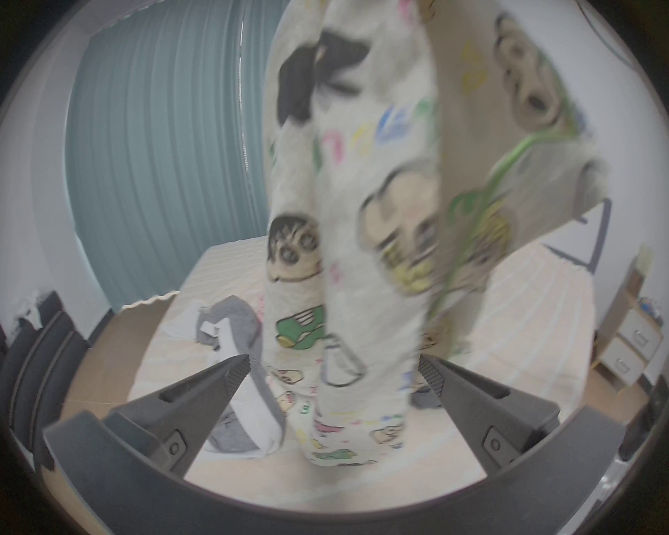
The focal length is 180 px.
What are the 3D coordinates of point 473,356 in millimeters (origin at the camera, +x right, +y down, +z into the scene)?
(289, 185, 292)

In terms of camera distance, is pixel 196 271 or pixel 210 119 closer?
pixel 196 271

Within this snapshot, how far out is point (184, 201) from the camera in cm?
108.7

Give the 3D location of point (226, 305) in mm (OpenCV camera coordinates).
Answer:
(-249, 89, 377)

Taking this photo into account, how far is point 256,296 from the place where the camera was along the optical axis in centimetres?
53.2

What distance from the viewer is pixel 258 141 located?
110.5 cm

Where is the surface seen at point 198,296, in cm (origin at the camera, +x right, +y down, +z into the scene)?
(-49.1, 10.4, 55.6)

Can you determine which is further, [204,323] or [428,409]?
[204,323]

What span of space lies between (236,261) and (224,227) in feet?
2.256

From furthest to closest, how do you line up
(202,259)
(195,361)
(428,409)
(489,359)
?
(202,259), (195,361), (489,359), (428,409)

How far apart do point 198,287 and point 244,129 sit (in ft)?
3.792

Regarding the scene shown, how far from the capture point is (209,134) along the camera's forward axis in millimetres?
943

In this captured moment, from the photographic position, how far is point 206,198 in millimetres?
1138

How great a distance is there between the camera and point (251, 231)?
4.428 ft

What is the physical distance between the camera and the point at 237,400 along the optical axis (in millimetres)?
209

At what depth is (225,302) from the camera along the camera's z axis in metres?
0.391

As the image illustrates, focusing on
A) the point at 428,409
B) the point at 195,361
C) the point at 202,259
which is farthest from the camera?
the point at 202,259

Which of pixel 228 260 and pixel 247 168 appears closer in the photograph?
pixel 228 260

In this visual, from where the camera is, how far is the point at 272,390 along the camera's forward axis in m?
0.225

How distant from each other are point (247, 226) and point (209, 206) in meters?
0.340

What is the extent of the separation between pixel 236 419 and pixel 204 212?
1.455 m

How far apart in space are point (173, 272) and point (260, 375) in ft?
5.478

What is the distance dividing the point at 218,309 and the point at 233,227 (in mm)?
1141
